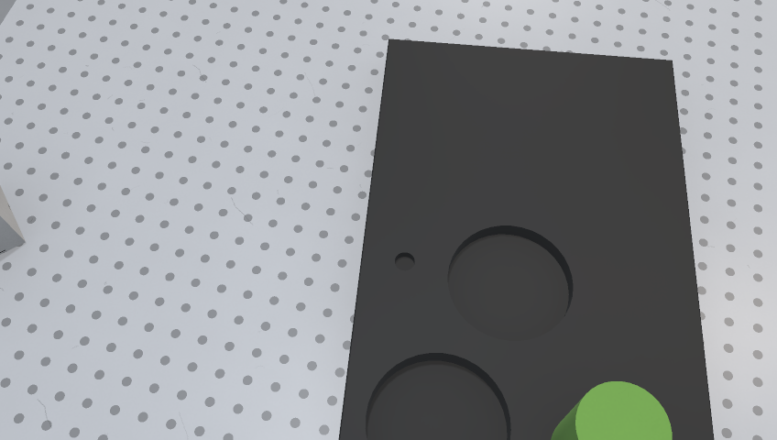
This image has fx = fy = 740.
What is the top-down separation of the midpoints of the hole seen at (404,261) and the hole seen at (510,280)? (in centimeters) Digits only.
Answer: 4
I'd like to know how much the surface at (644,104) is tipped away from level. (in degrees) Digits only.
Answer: 0
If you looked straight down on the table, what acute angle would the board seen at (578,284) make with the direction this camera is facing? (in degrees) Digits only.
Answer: 5
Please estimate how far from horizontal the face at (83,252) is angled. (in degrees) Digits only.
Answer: 0
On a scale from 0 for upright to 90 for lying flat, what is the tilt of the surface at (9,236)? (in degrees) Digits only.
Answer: 0
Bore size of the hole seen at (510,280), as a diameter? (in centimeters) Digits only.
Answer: 4
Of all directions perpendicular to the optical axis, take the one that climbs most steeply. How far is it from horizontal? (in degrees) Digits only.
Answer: 28
